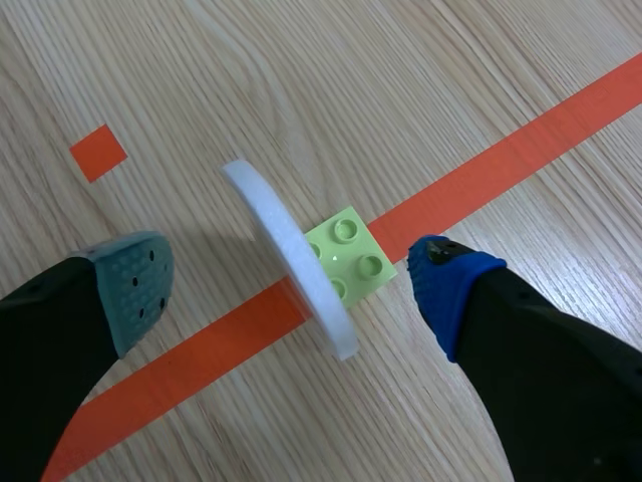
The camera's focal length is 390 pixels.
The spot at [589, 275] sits 176 mm from the camera.
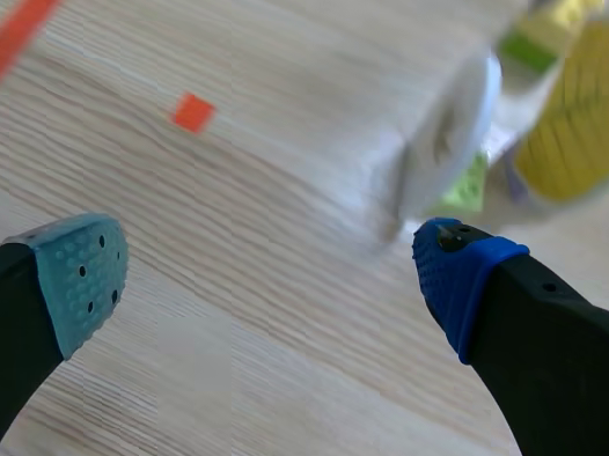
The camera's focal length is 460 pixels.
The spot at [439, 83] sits 281 mm from the camera.
